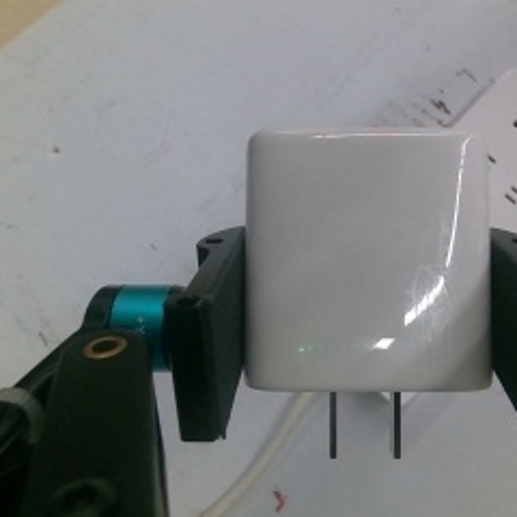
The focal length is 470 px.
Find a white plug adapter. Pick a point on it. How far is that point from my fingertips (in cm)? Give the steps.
Where the fingertips would meet: at (361, 289), depth ≈ 11.4 cm
White plug adapter: at (367, 263), depth ≈ 9.4 cm
Ahead = object depth − fingertip depth = 9.4 − 11.4 = -2.0 cm
Right of the fingertips ≈ 0.0 cm
Down from the fingertips ≈ -0.6 cm
Distance = √(ahead² + right² + down²) = √((-2.0)² + 0.0² + (-0.6)²) = 2.1 cm
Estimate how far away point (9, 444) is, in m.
0.063
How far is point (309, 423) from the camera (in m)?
0.274
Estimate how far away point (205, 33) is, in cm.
34.2
